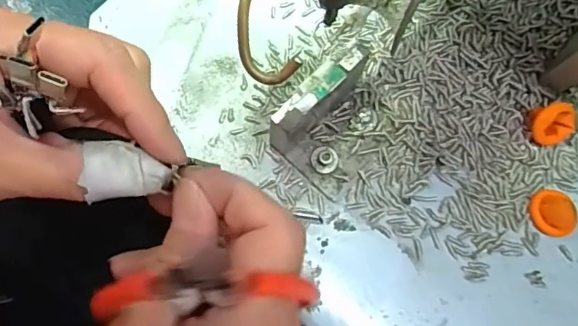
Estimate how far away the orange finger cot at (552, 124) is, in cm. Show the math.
Endpoints: (527, 123), (576, 123)
True size ≈ 2.2 cm
Size in the image = 576 - 527 = 49 px
Focal length ≈ 500 px
Distance = focal length × true size / size in the image = 500 × 2.2 / 49 = 22.4 cm
